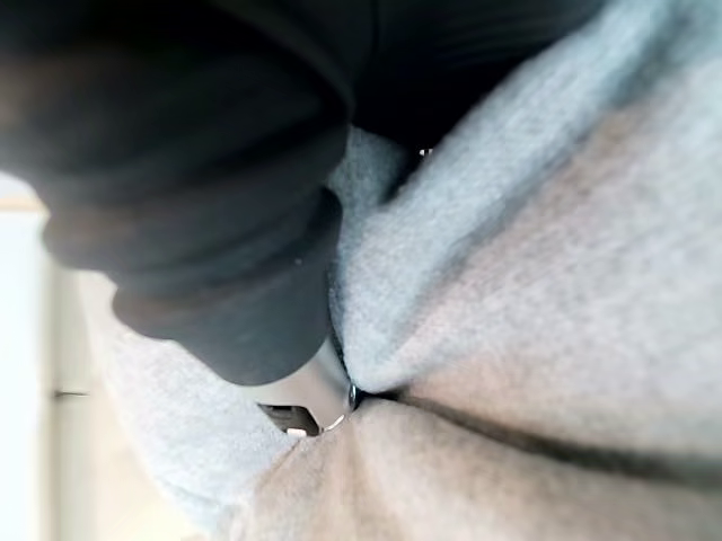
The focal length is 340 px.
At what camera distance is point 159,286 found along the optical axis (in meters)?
0.068

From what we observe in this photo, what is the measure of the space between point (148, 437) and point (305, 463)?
5.0 centimetres

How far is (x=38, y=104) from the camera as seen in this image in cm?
4.2

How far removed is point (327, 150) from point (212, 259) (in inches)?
1.14

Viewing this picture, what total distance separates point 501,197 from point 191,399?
100 millimetres

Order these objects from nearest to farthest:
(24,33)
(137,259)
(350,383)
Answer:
(24,33) → (137,259) → (350,383)

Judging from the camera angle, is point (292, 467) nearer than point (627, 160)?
No

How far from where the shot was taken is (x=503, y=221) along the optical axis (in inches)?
2.79

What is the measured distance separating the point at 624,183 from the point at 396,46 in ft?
0.152

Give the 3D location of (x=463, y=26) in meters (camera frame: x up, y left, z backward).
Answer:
(0.046, -0.020, -0.061)

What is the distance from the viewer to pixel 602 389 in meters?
0.054

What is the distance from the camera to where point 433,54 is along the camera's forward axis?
6.6 cm

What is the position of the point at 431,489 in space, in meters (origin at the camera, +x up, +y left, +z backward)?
(-0.042, -0.016, -0.069)

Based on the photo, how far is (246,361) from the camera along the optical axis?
3.17 inches

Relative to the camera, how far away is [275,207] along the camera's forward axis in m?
0.061

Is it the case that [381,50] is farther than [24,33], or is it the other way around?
[381,50]

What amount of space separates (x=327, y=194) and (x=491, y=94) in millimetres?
39

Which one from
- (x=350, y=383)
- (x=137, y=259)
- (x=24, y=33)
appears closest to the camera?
(x=24, y=33)

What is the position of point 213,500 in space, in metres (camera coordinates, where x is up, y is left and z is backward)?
(-0.074, 0.047, -0.117)

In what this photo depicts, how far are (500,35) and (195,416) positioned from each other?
121 millimetres

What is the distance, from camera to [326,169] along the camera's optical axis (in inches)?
2.51

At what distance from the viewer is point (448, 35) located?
0.062 meters

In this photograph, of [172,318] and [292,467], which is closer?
[172,318]
